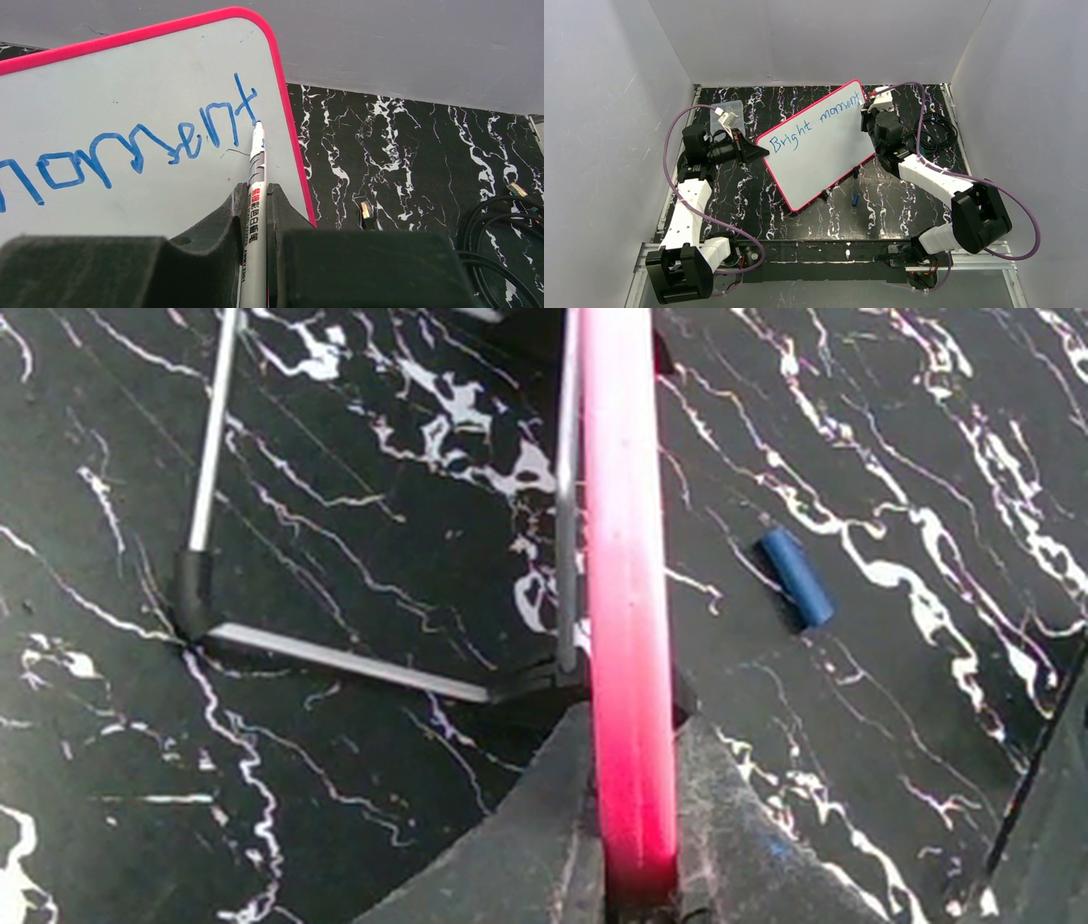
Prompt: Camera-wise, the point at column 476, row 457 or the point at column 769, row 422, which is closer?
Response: In the comparison between the point at column 476, row 457 and the point at column 769, row 422, the closer to the camera is the point at column 476, row 457.

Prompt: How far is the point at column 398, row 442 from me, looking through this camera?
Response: Seen from the camera, the point at column 398, row 442 lies at a depth of 17.0 in.

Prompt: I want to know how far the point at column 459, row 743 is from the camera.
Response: The point at column 459, row 743 appears at a camera distance of 15.8 in.

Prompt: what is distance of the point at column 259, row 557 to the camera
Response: In this image, the depth of the point at column 259, row 557 is roughly 15.4 in.

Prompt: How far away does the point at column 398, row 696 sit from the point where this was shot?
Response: The camera depth at the point at column 398, row 696 is 15.6 in.

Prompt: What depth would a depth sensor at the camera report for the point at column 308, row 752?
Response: The point at column 308, row 752 appears at a camera distance of 14.8 in.

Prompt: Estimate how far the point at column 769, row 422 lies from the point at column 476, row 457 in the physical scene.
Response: The estimated distance from the point at column 769, row 422 to the point at column 476, row 457 is 5.9 in.

